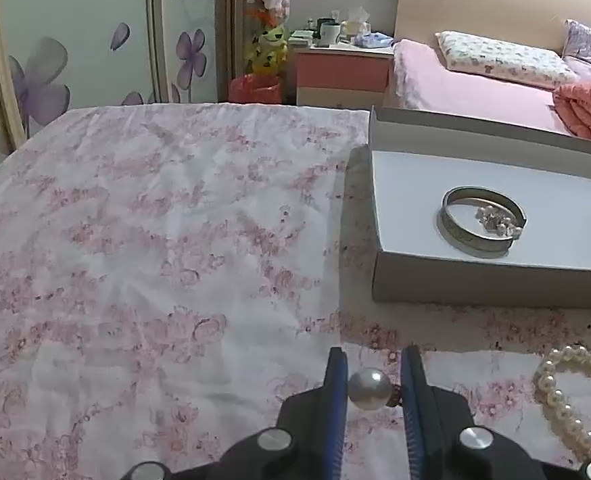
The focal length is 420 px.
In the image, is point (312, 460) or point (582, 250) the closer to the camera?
point (312, 460)

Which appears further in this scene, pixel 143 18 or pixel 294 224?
pixel 143 18

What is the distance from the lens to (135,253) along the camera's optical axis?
10.22 inches

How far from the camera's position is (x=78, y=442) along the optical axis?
15.8cm

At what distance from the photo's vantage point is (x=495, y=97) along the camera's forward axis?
138.6cm

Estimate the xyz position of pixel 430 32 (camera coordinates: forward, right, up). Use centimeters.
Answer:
(187.7, 64.9, 108.3)

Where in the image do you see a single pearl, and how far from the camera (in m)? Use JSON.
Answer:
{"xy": [369, 390], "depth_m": 0.111}

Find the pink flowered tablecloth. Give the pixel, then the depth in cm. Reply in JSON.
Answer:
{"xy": [105, 292], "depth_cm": 23.2}

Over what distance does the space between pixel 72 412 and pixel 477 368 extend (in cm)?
20.4

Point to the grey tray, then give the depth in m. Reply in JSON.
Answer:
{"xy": [544, 285], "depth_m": 0.200}

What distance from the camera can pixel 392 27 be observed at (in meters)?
1.959

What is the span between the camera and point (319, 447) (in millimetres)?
76

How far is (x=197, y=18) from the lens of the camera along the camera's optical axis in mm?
1654

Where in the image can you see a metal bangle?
(480, 222)

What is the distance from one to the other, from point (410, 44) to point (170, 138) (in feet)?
6.011

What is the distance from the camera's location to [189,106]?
0.461 metres

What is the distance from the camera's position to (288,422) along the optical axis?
0.086 m

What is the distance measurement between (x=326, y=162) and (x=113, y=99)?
3.651 ft

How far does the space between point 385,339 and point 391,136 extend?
0.217 metres

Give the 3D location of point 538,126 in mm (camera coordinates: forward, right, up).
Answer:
(1212, 814, 407)

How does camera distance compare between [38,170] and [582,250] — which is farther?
[38,170]
